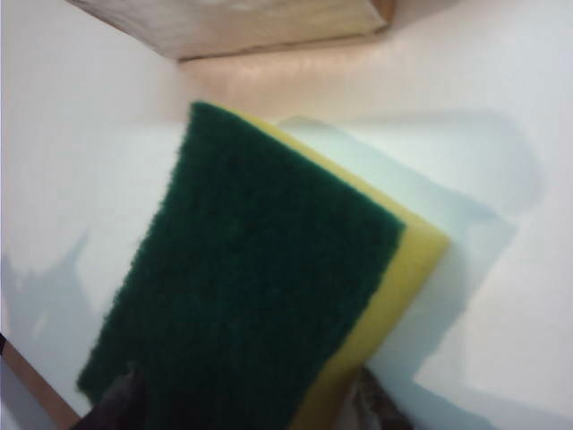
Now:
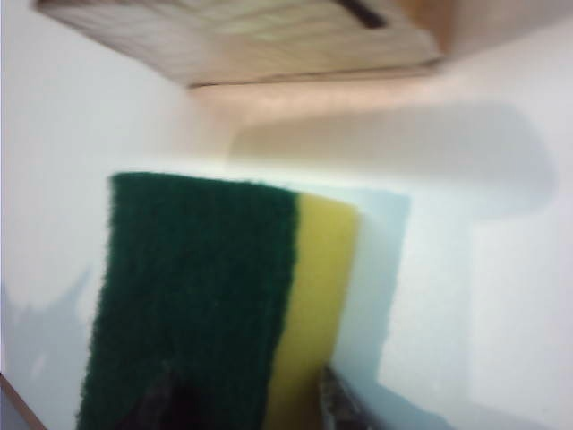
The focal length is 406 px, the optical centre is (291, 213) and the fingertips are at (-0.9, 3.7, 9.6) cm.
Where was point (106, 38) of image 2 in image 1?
[100, 12]
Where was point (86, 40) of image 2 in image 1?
[83, 14]
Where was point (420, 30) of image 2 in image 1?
[365, 0]
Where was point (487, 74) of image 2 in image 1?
[423, 40]
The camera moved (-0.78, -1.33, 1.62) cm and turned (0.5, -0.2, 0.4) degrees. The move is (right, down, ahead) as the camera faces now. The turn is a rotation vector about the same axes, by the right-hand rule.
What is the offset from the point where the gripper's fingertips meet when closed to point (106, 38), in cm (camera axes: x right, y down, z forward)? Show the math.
In image 1: (100, 12)
Lens distortion: small
Corrected for the turn = (100, 12) rotated by (-0.5, 0.2, -0.4) degrees = (101, 18)
Shift in y = 18 - 38 = -20 px
Pixels from centre = 18 - 213 = -195 px
Depth = (focal length × move down - pixels from centre × move ahead) / shift = (406 × (-1.33) - (-195) × 1.62) / (-20) = (-539.98 - (-315.9)) / (-20) = -224.08 / (-20) = 11.2 cm
Right of the camera = (x - centre x) × depth / focal length = (106 - 291) × 11.2 / 406 = -5.1 cm
Down from the camera = (y - centre y) × depth / focal length = (38 - 213) × 11.2 / 406 = -4.8 cm
From the fingertips = (right, down, depth) - fingertips = (-5.1, -4.8, 11.2) - (-0.9, 3.7, 9.6) = (-4.2, -8.5, 1.6) cm
Would the fingertips close on that exact spot? no
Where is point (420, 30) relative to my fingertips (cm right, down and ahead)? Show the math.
In image 1: (365, 0)
Lens distortion: small
Corrected for the turn = (365, 0) rotated by (-0.5, 0.2, -0.4) degrees = (365, 4)
Shift in x = 365 - 420 = -55 px
Pixels from centre = 365 - 291 = 74 px
Depth = (focal length × move right - pixels from centre × move ahead) / shift = (406 × (-0.78) - 74 × 1.62) / (-55) = (-316.68 - 119.88) / (-55) = -436.56 / (-55) = 7.9 cm
Right of the camera = (x - centre x) × depth / focal length = (420 - 291) × 7.9 / 406 = 2.5 cm
Down from the camera = (y - centre y) × depth / focal length = (30 - 213) × 7.9 / 406 = -3.6 cm
From the fingertips = (right, down, depth) - fingertips = (2.5, -3.6, 7.9) - (-0.9, 3.7, 9.6) = (3.4, -7.3, -1.7) cm
Would the fingertips close on that exact spot? no
